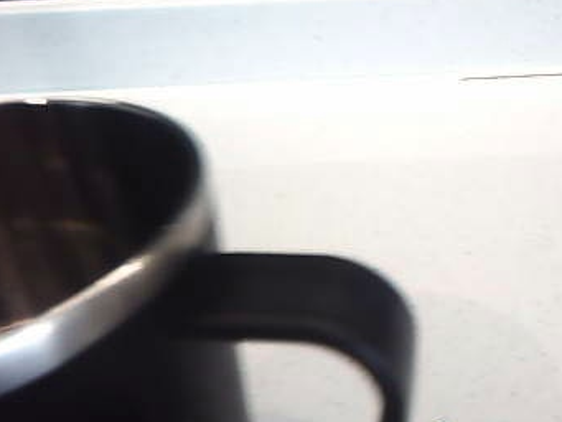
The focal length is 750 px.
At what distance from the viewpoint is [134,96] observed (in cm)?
45.5

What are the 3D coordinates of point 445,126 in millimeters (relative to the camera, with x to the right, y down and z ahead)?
(85, -44, 378)

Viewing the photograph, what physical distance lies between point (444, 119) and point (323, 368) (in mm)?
189

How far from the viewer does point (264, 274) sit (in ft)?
0.371

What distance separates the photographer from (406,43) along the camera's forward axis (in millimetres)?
418

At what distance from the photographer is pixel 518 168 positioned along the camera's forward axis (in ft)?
1.084

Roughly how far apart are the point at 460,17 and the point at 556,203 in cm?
15.0

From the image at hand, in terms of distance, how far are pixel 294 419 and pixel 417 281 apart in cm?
7.4

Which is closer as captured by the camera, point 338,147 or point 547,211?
point 547,211

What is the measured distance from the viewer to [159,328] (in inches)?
4.36

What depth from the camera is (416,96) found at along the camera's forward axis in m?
0.413

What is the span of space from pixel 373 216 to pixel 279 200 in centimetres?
4.5

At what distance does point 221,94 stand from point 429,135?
137 mm

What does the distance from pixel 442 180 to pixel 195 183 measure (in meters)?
0.223

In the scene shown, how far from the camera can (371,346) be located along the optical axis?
10.3 cm

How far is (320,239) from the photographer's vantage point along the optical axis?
0.301 metres

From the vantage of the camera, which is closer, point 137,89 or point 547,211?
point 547,211

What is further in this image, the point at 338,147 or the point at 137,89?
the point at 137,89

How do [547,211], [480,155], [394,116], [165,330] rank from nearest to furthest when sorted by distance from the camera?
[165,330], [547,211], [480,155], [394,116]

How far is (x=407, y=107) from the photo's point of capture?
0.401 meters

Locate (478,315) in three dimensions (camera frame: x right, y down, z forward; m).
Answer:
(0.066, 0.036, 0.249)

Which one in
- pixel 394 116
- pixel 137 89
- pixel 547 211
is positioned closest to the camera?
pixel 547 211

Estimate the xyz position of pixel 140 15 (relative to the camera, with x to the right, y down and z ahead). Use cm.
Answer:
(-7.9, -11.1, 43.7)
